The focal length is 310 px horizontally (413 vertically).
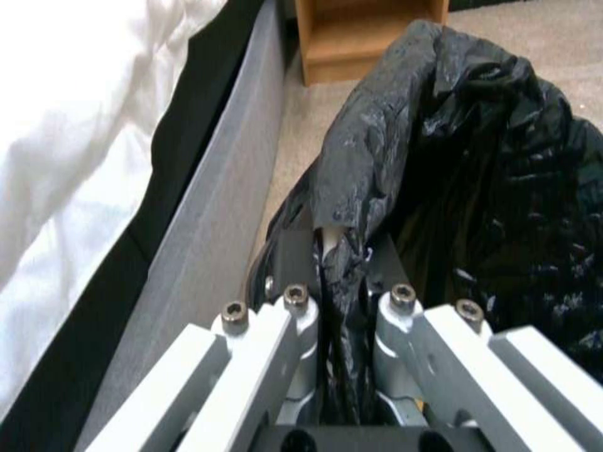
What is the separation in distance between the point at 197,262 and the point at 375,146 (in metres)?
0.37

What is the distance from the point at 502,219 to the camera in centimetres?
16.8

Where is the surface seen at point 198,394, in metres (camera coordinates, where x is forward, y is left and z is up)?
(0.074, 0.025, -0.031)

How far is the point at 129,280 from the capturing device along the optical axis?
0.35m

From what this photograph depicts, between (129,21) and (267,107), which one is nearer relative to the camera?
(129,21)

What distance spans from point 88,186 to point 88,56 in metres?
0.06

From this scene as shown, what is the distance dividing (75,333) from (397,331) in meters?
0.31

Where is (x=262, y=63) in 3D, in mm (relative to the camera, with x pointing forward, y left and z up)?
(707, 88, 279)

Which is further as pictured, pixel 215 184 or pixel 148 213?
pixel 215 184

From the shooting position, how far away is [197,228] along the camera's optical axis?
0.44 m

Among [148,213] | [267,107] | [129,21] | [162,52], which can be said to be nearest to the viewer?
[129,21]

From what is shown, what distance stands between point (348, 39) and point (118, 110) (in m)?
0.85

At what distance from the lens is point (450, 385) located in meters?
0.07

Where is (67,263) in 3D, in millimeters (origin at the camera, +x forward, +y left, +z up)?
(200, 153, -19)

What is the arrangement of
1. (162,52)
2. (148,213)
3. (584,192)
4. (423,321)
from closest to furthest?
(423,321), (584,192), (162,52), (148,213)

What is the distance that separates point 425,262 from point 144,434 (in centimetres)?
15.9

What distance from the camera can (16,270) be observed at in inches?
6.83

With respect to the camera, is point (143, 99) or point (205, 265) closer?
point (143, 99)

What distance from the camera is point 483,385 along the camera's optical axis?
0.06 meters

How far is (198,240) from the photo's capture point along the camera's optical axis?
435 millimetres

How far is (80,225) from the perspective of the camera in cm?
20.5

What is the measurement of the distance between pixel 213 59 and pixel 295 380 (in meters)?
0.55

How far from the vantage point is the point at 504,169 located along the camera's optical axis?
157 mm
